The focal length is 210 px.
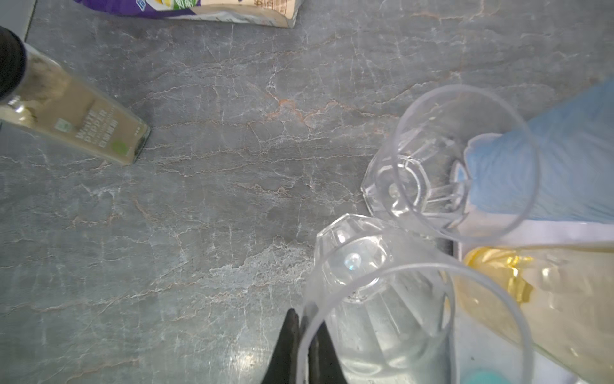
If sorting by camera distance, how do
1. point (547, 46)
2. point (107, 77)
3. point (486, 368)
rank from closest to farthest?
point (486, 368) < point (107, 77) < point (547, 46)

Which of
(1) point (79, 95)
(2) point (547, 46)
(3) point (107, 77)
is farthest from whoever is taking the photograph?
(2) point (547, 46)

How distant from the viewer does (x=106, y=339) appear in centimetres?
18.0

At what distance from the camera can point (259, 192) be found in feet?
0.659

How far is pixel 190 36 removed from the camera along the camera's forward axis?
8.62 inches

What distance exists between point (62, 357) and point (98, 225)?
0.337ft

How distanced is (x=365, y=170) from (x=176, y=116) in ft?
0.619

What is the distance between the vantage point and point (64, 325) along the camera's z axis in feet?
0.592

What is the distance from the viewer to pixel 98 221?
192 mm

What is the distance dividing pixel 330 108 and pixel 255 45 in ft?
0.322

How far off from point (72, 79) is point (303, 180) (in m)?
0.169

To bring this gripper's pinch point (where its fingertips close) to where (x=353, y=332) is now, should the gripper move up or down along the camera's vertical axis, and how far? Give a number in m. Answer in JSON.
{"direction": "down", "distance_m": 0.064}

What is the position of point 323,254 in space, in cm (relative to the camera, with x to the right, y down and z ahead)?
(1.6, 5.1, 19.6)

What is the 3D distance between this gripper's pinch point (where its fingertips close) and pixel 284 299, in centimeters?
10.2

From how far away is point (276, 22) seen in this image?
0.655 feet

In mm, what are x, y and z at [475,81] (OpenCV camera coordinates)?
(178, -110, 224)

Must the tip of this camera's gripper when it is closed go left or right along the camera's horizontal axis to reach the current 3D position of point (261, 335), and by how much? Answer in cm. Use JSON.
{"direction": "left", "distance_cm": 3.8}

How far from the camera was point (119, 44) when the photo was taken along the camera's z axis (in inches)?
8.46

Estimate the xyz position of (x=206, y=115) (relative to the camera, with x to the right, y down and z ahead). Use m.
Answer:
(-0.096, -0.071, 0.209)

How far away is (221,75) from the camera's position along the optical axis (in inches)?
8.45

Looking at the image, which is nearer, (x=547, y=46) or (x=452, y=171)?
(x=452, y=171)

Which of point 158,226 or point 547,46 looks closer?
point 158,226

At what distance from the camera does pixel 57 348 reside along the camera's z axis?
178 millimetres

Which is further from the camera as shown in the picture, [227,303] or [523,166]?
[227,303]

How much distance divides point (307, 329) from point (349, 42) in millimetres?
248

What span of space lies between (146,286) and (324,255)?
0.515ft

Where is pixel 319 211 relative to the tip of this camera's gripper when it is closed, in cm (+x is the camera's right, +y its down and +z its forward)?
(1.3, -3.5, 10.5)
